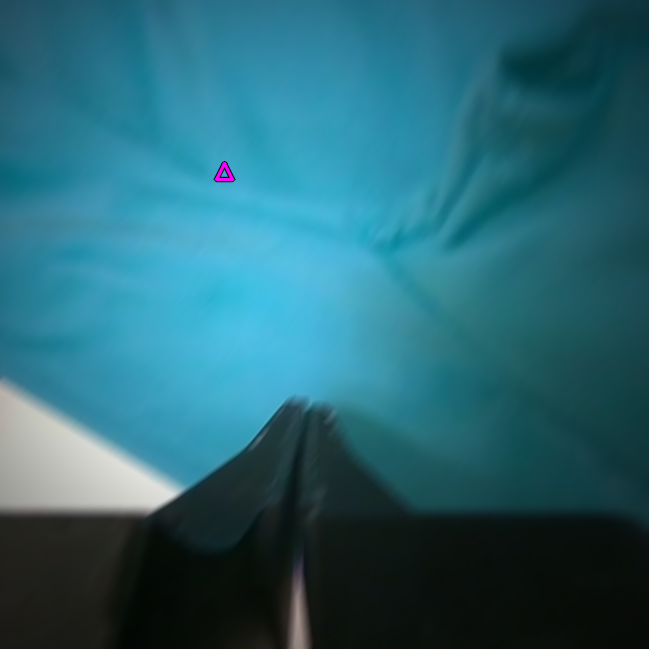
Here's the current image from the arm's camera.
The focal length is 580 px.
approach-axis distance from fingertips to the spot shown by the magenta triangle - 65 mm
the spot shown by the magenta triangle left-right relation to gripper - left
